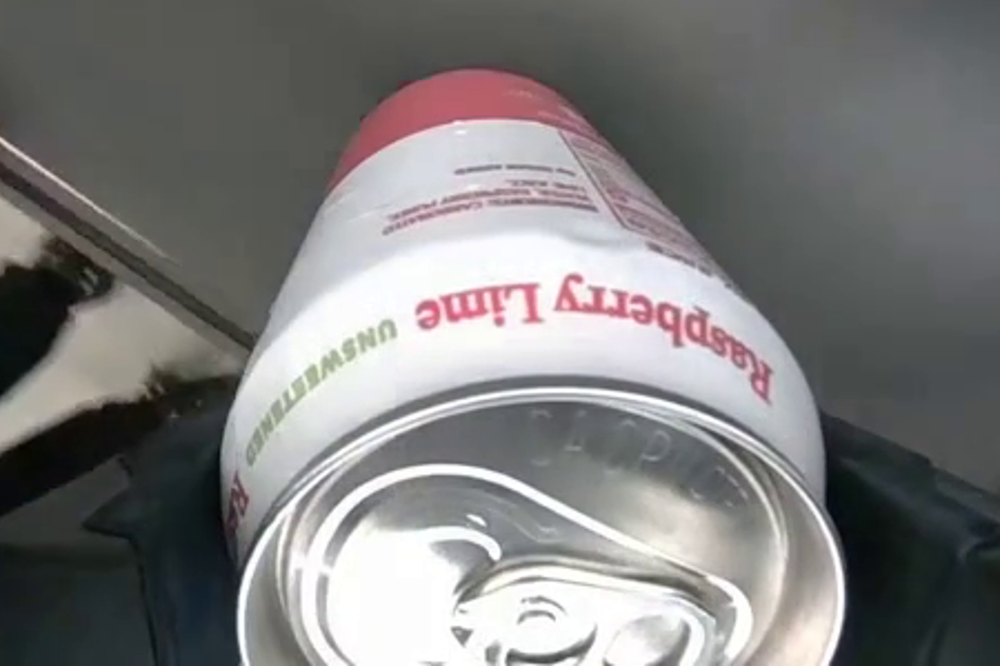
At what distance from the camera does the pink raspberry lime can at [532, 420] appear?
63 millimeters
